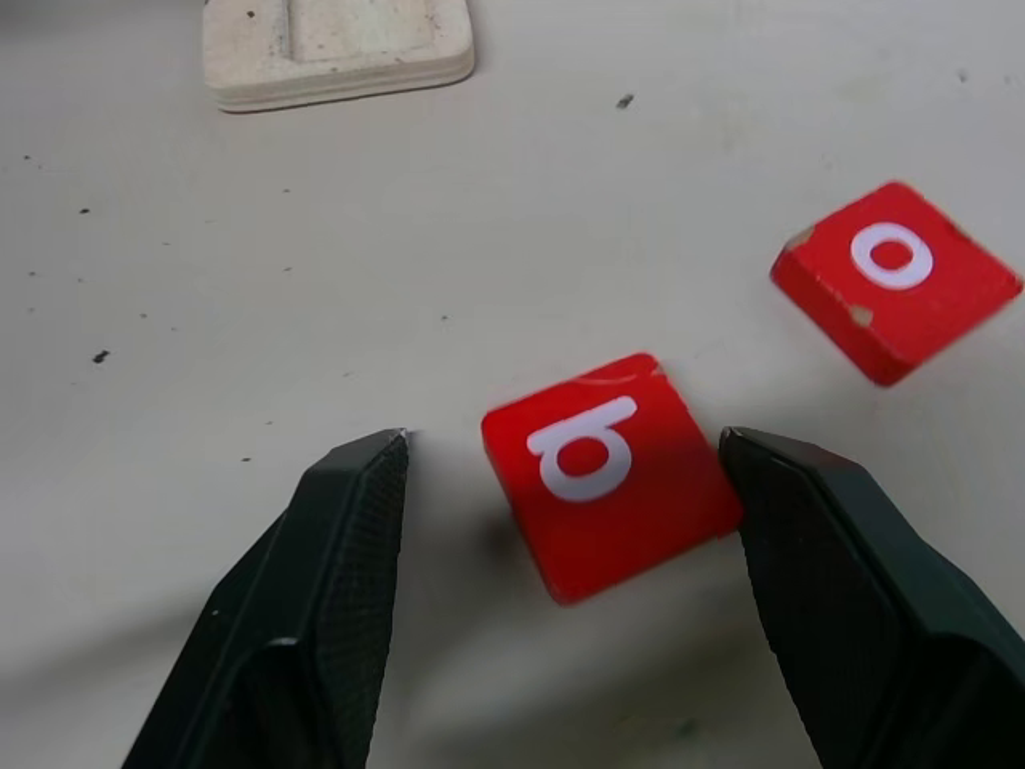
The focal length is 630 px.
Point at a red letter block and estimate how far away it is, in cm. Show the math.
Pixel: (884, 273)
Edges: (833, 215), (955, 338)
Span in pixels = sqrt((955 - 833)**2 + (338 - 215)**2) = 173 px
Actual span ~ 3.0 cm
Distance from the camera = focal length * actual span / span in pixels = 630 * 3.0 / 173 = 10.9 cm
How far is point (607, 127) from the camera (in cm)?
14.1
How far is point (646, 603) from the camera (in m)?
0.096
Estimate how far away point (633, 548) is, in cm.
9.4
